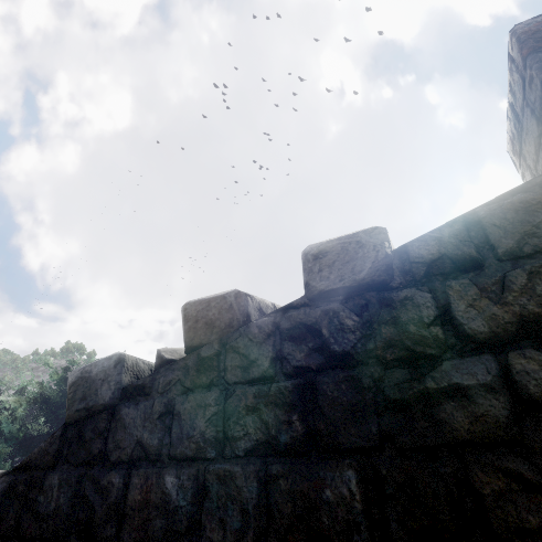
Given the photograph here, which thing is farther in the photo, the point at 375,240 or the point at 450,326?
the point at 375,240

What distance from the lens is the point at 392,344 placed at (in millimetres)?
2198

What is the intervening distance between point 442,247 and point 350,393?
1.11 meters

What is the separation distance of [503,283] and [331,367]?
1.15m

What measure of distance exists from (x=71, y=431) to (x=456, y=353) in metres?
3.18

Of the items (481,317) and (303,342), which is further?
(303,342)

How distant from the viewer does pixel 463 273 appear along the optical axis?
7.12ft

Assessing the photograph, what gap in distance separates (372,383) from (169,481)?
1.57 metres

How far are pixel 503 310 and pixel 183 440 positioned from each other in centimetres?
228

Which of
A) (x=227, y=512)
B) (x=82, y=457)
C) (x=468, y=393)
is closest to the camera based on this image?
(x=468, y=393)

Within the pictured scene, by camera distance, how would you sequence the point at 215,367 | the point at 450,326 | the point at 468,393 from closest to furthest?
1. the point at 468,393
2. the point at 450,326
3. the point at 215,367

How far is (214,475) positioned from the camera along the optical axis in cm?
241

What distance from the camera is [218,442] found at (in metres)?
2.49

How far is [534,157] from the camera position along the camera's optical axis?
274 cm

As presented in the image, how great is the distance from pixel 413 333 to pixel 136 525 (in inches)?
89.0

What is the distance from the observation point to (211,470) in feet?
7.97

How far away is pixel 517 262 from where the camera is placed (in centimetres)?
205

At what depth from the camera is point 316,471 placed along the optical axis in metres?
2.11

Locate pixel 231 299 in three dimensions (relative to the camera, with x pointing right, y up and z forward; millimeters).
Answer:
(-318, -228, 2887)

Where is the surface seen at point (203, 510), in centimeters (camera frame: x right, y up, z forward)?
(-42, -151, 234)

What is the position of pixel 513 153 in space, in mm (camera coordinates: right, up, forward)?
(2299, 1107, 3221)

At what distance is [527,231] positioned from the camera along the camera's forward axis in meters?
2.09

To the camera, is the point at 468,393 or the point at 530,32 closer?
the point at 468,393
